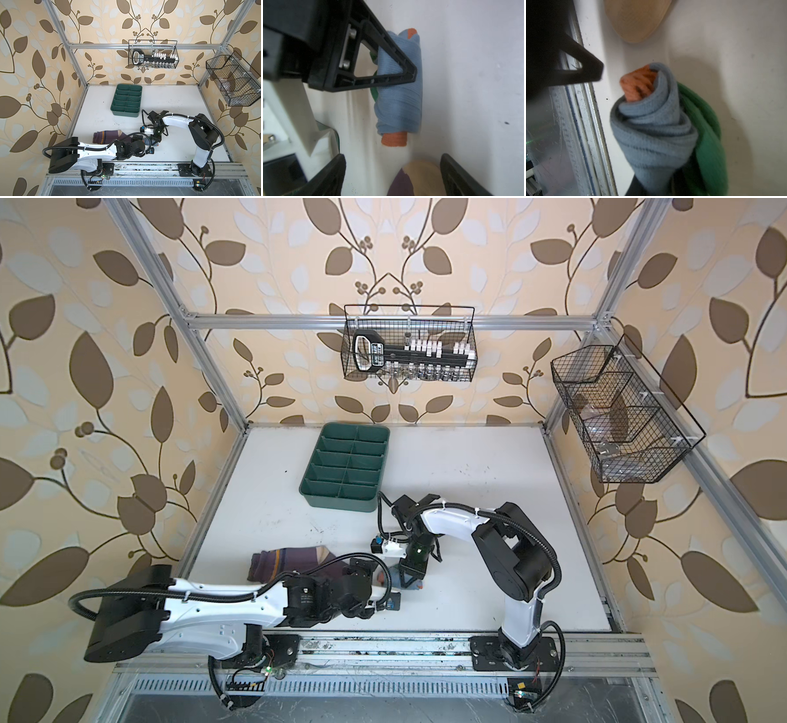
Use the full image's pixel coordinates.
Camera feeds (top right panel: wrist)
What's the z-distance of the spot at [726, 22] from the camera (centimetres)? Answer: 6.8 cm
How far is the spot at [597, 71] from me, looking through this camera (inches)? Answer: 3.6 in
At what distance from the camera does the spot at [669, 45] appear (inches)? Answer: 3.5 in
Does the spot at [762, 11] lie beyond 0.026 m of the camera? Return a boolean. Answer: true
